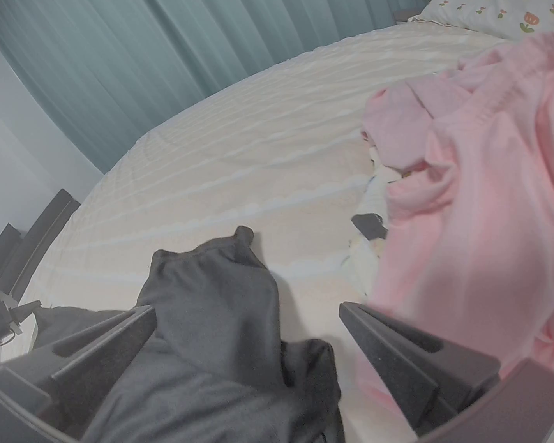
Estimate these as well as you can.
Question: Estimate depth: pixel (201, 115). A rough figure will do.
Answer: The estimated depth of pixel (201, 115) from the camera is 65 centimeters.

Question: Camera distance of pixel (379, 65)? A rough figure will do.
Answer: Pixel (379, 65) is at a depth of 34 centimeters.

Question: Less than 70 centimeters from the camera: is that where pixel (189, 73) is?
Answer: no

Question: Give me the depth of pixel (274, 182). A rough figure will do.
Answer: Looking through the camera, pixel (274, 182) is about 23 centimeters away.

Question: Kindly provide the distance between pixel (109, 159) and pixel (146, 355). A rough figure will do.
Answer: Pixel (146, 355) lies at a distance from pixel (109, 159) of about 232 centimeters.

